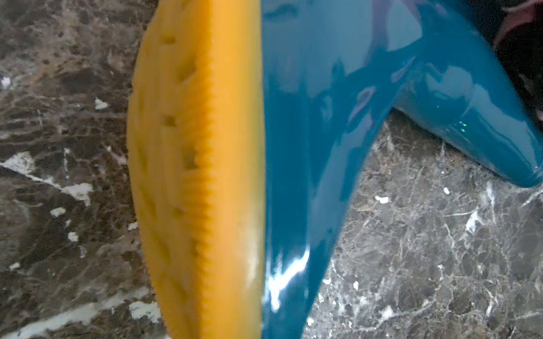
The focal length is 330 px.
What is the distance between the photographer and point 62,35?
12.6cm

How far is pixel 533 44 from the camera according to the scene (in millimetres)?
215

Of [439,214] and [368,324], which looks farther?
[439,214]

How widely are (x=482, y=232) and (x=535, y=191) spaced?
7.7cm

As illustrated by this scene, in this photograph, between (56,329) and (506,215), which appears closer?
(56,329)

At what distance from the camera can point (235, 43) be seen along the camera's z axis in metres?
0.060

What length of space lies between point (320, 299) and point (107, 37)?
15.2 centimetres

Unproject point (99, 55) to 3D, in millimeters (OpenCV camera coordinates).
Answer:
(-72, -44, 133)

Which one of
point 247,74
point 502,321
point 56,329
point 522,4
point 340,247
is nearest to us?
point 247,74

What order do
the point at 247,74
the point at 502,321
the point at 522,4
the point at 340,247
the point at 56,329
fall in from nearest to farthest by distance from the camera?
the point at 247,74 → the point at 56,329 → the point at 340,247 → the point at 522,4 → the point at 502,321

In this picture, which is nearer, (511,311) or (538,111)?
(538,111)

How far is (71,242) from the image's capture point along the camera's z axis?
0.117 m

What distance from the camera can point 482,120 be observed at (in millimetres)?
201

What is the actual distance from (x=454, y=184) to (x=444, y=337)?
9.1 centimetres

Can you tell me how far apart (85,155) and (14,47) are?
46 millimetres

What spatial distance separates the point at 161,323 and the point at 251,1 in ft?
0.388

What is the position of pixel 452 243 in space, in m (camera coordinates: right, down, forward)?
(0.113, 0.046, 0.230)

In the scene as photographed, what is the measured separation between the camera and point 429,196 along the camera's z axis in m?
0.225

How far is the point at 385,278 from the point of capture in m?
0.197

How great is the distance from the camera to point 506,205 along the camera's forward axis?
267 millimetres

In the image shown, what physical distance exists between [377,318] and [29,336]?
0.167 metres

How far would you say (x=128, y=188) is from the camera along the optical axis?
131 mm

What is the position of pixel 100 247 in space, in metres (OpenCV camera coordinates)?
(-0.068, 0.029, 0.122)
